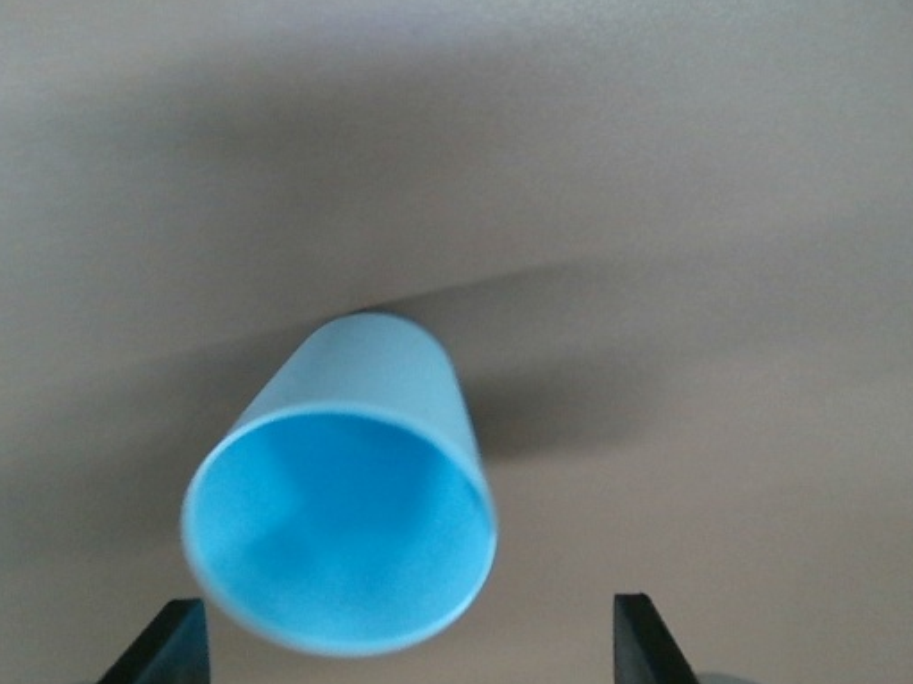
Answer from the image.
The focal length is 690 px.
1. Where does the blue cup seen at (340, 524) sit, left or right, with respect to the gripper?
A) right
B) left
B) left
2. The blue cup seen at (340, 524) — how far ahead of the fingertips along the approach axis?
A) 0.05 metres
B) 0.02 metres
A) 0.05 metres
